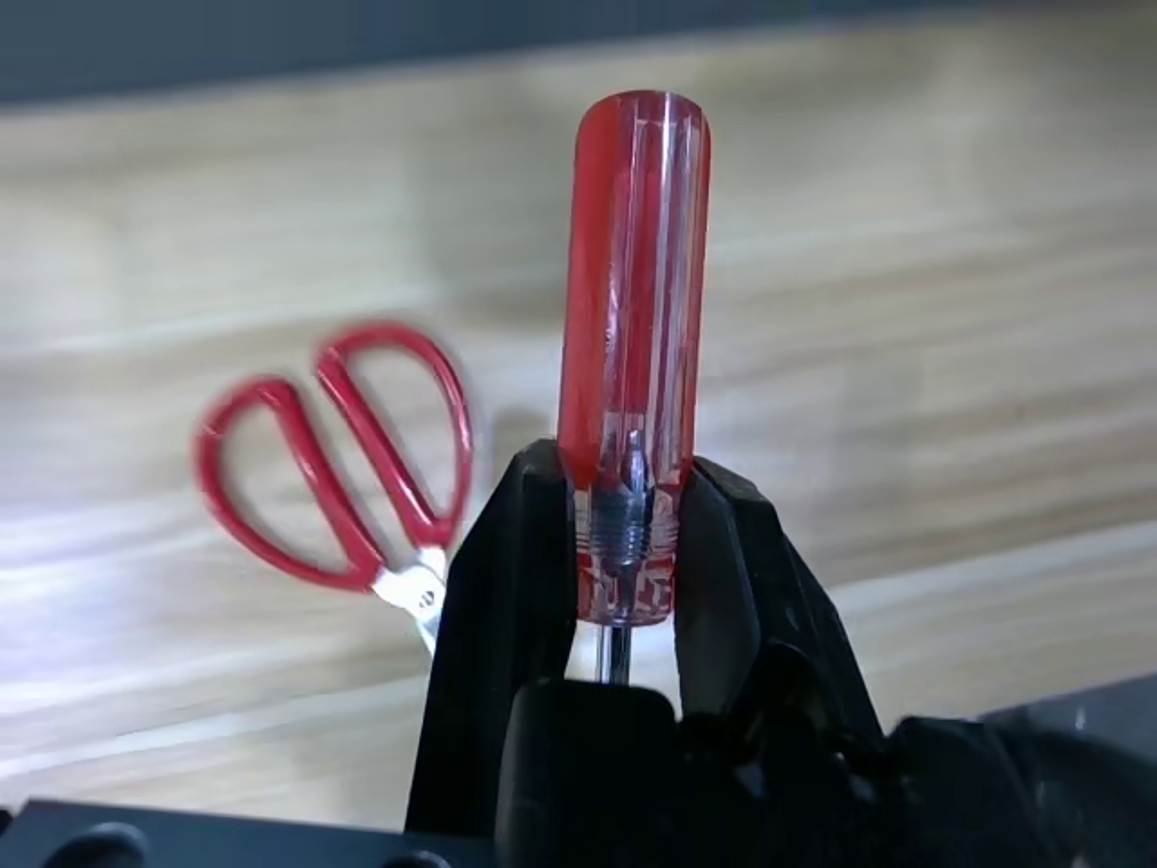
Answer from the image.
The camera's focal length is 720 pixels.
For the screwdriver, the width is 0.024 m.
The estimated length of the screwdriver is 0.093 m.
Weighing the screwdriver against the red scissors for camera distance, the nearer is the screwdriver.
